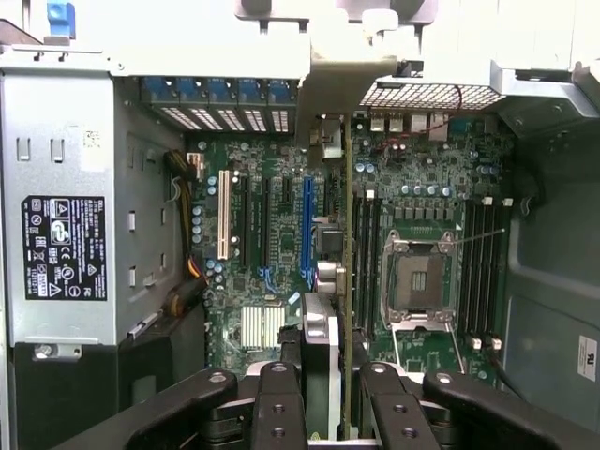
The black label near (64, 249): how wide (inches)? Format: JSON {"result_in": 2.0}
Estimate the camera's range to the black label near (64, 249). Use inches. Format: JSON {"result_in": 8.8}
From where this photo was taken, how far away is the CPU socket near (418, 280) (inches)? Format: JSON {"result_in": 14.8}
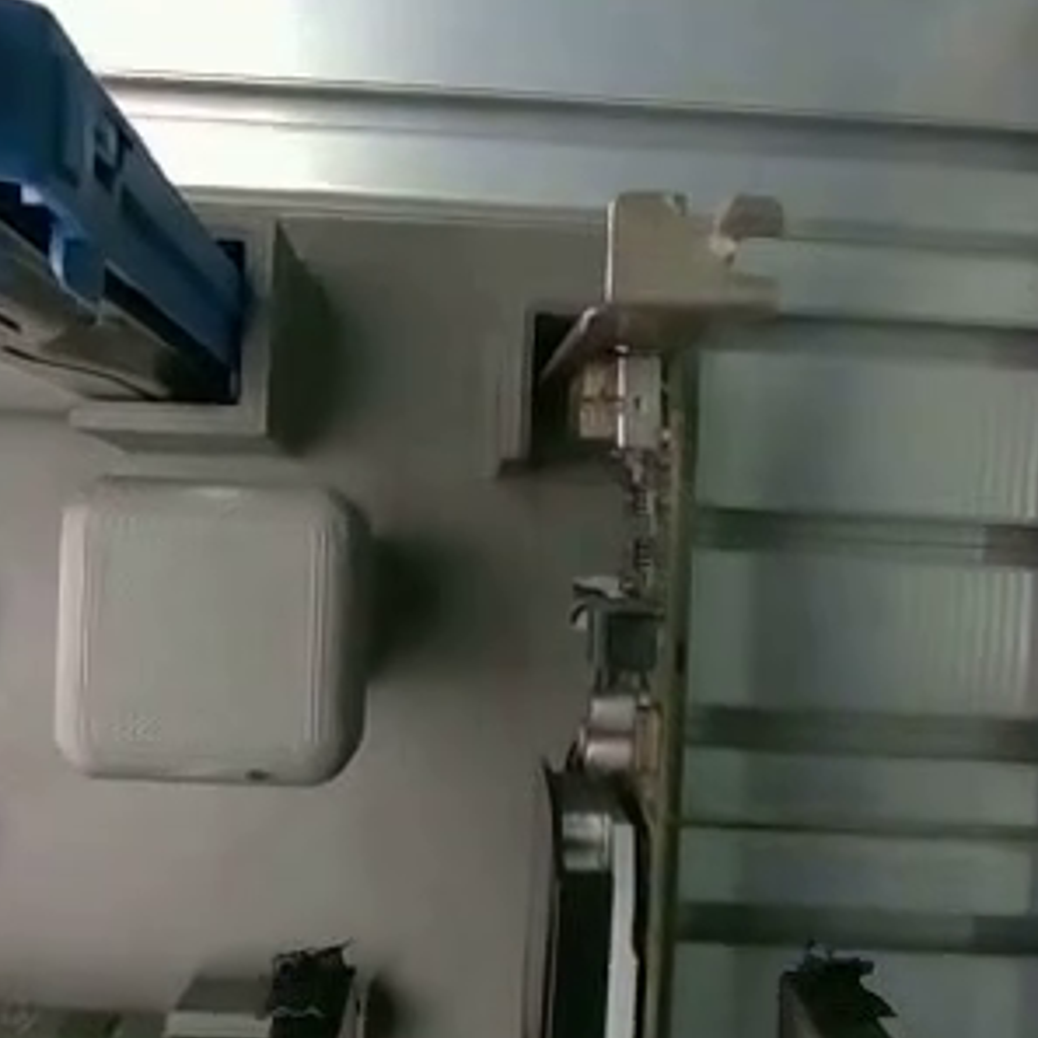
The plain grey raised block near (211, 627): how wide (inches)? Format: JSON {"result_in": 1.2}
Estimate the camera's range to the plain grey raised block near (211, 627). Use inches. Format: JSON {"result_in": 5.1}
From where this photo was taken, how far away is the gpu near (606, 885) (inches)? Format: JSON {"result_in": 7.7}
